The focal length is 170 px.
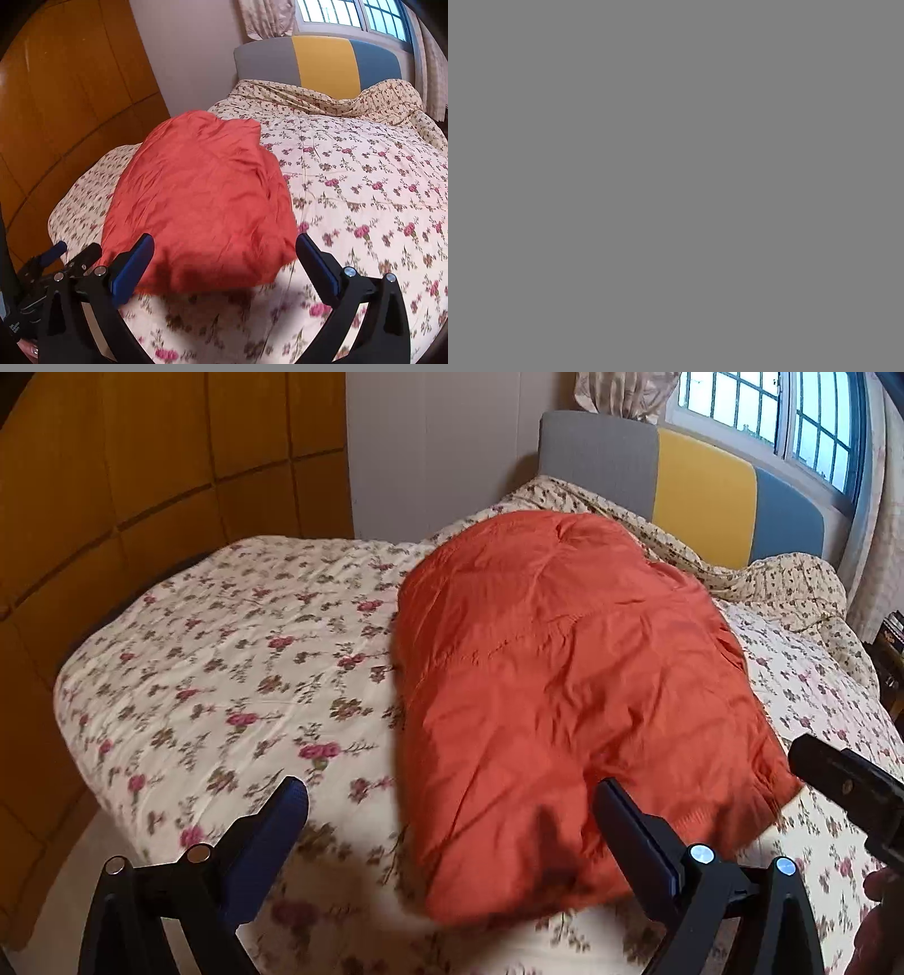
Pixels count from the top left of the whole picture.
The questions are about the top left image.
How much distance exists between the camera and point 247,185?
0.180 metres

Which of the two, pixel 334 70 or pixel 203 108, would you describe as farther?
pixel 203 108

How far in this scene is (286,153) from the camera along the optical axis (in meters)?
0.357

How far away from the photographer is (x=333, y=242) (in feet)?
0.611

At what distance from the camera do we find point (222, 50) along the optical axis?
1.051 m

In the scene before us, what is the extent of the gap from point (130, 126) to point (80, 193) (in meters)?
0.940

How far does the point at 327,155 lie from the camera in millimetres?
317

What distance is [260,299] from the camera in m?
0.159

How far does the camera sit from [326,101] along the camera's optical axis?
2.294 ft

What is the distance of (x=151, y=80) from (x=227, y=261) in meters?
1.842

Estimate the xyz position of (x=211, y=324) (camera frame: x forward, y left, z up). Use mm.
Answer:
(148, 12, -148)

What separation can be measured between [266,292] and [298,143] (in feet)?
1.091

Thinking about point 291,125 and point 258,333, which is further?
point 291,125

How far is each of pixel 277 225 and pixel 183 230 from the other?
3.32 inches

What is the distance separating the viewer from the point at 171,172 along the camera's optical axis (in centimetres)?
18.4

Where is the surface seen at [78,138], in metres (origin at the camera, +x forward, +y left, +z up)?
(0.865, 1.005, 0.349)
